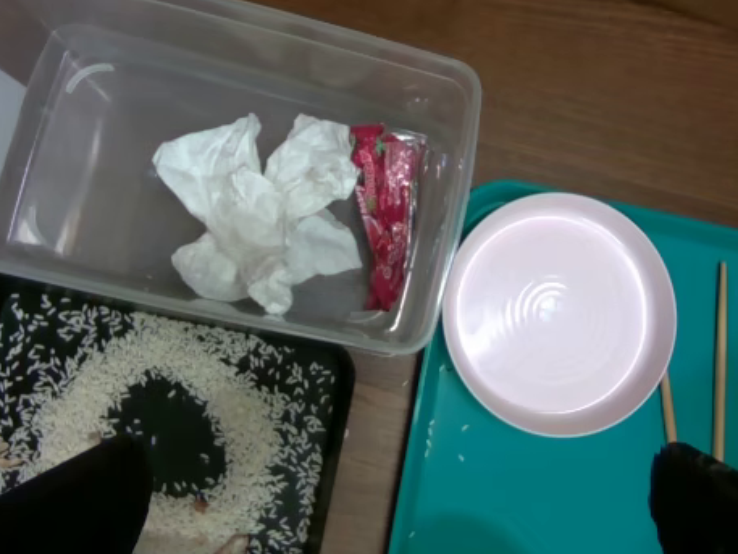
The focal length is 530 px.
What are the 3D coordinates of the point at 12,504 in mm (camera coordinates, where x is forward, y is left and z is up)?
(69, 45, -29)

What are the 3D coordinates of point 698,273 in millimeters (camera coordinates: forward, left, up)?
(421, -277, 3)

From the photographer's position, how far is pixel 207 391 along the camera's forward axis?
39.3cm

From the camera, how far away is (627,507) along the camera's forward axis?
39.9cm

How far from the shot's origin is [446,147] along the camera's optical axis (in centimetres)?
39.5

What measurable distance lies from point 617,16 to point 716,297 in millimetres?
257

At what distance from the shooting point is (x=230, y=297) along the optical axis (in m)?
0.368

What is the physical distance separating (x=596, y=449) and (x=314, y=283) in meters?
0.257

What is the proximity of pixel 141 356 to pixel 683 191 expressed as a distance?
0.456 metres

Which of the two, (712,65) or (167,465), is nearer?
(167,465)

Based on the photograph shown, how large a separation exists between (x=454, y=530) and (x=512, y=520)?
1.80 inches

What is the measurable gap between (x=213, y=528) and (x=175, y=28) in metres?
0.350

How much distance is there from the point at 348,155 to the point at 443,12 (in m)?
0.166

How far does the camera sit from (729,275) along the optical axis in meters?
0.422

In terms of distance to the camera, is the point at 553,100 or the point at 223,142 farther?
the point at 553,100

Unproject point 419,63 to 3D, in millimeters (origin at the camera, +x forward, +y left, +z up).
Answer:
(327, -32, 134)

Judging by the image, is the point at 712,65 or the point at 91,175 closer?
the point at 91,175

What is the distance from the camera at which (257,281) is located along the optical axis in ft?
1.174

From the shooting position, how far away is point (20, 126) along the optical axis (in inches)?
14.94

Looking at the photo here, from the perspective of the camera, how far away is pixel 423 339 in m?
0.313

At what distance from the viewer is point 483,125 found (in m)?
0.428
